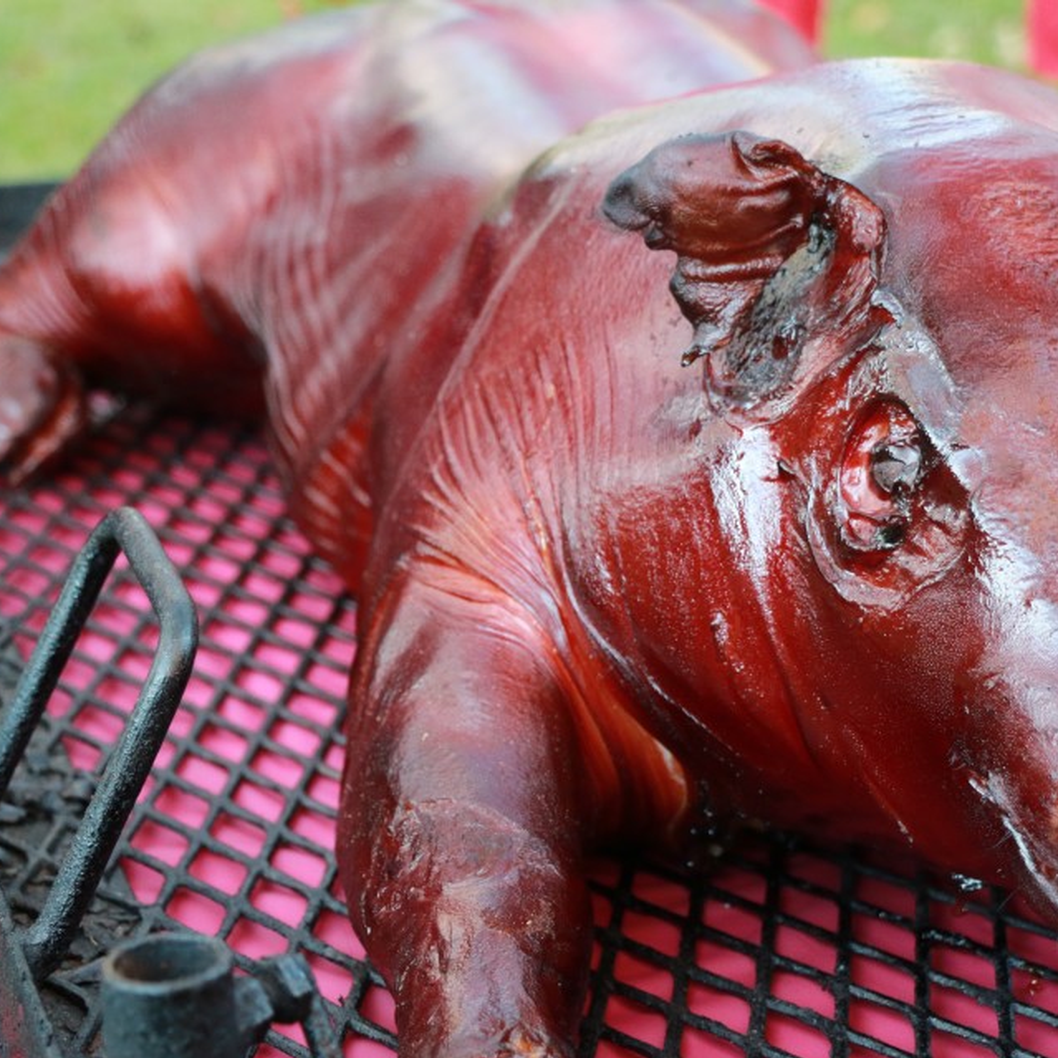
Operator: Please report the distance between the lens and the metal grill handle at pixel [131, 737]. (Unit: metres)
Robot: 0.773 meters
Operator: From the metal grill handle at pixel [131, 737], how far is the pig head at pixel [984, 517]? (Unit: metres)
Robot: 0.259 meters
